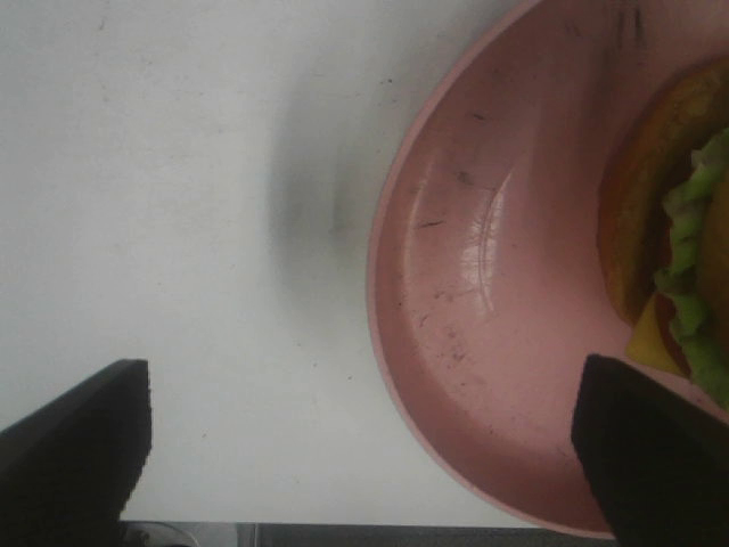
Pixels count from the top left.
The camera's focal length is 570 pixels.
Check which of point column 340, row 513 and point column 202, row 210 is farther from the camera.
A. point column 202, row 210
B. point column 340, row 513
B
I want the one farther from the camera, point column 34, row 158 or the round pink plate at column 478, row 342.
A. the round pink plate at column 478, row 342
B. point column 34, row 158
A
distance camera point column 230, row 319
A. 14.5 cm
B. 21.2 cm
C. 9.9 cm
D. 31.1 cm
B
